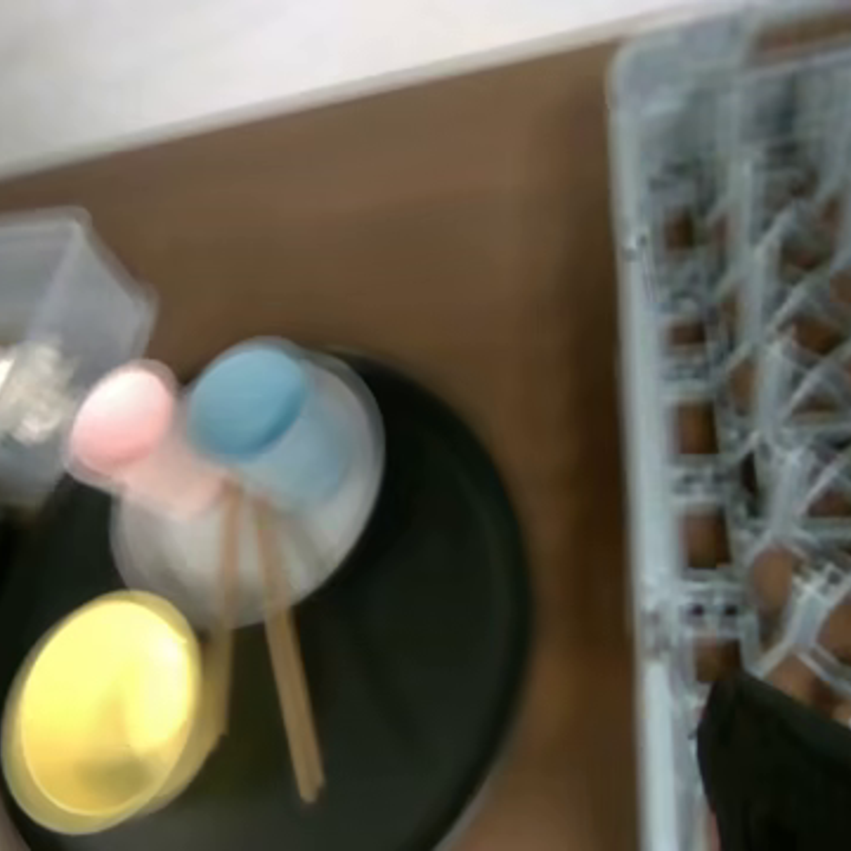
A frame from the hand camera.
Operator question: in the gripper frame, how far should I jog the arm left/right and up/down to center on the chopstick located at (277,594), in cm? left: 3.4 centimetres, then down: 21.3 centimetres
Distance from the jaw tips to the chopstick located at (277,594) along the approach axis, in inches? around 11.9 inches
